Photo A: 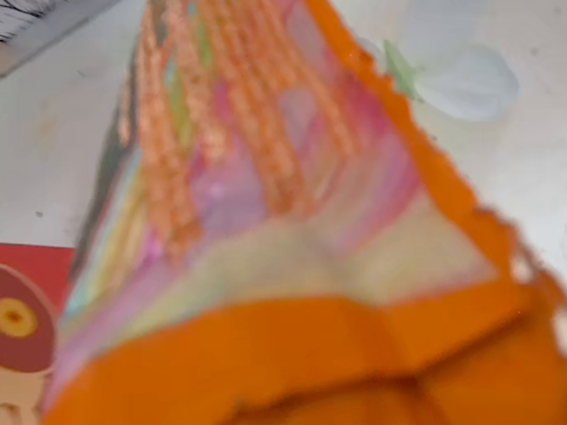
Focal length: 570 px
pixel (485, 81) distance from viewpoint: 23.7 cm
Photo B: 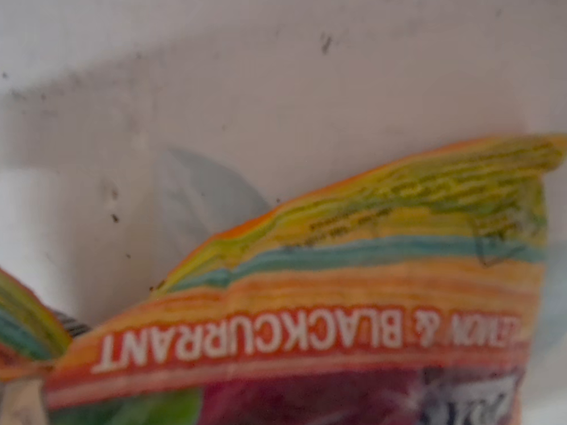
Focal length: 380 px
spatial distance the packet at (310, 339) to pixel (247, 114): 4.8 cm
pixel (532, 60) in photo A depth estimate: 22.7 cm
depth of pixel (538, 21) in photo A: 22.7 cm
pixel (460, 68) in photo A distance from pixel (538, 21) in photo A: 3.4 cm
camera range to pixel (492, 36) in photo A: 23.8 cm
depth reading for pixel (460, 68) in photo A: 24.3 cm
